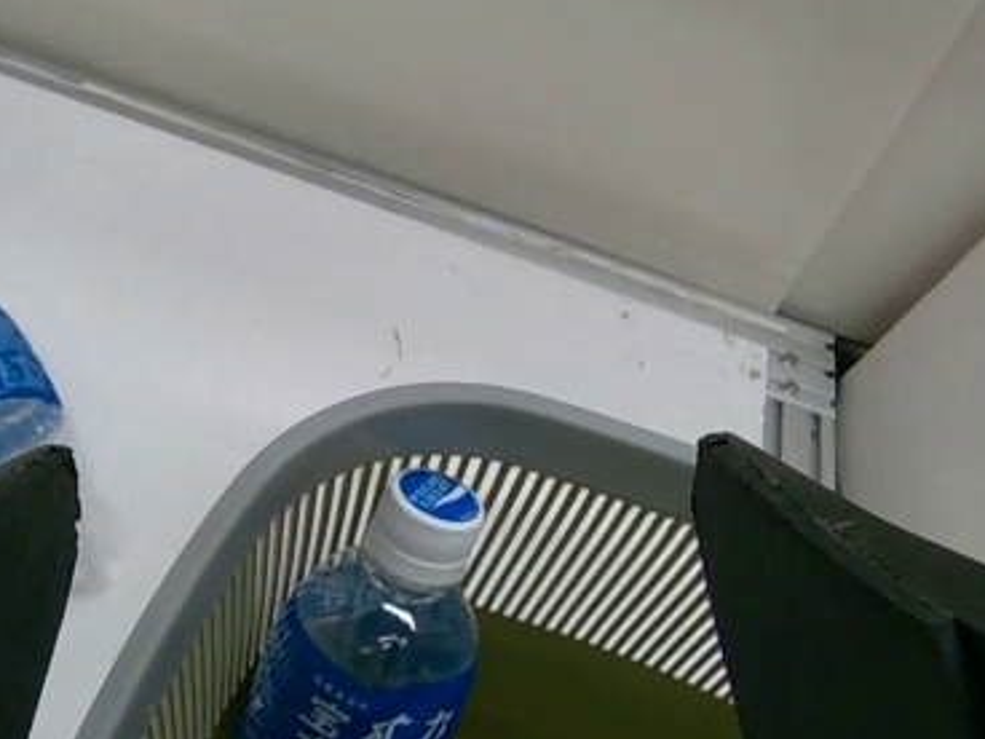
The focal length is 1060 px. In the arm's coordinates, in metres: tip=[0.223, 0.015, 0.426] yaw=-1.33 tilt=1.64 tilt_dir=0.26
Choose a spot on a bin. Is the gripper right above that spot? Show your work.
Bin: at (592, 574)
Going straight down, the gripper lands: below the image
Gap right in the image ≈ 0.098 m
Gap up in the image ≈ 0.089 m
Image right, in the arm's axes = (cos(yaw), sin(yaw)) = (cos(-1.33), sin(-1.33)) = (0.238, -0.971)
Image up, in the arm's axes = (-sin(yaw), cos(yaw)) = (0.971, 0.238)
Move = gap right × image right + gap up × image up = 0.098 × (0.238, -0.971) + 0.089 × (0.971, 0.238) = (0.110, -0.074) m
Target = tip + move = (0.223, 0.015) + (0.110, -0.074) = (0.333, -0.059) m
Length of the move = √(0.110² + (-0.074)²) = 0.133 m
Lined up (within 0.02 m)? 0.133 ≥ 0.02, so no
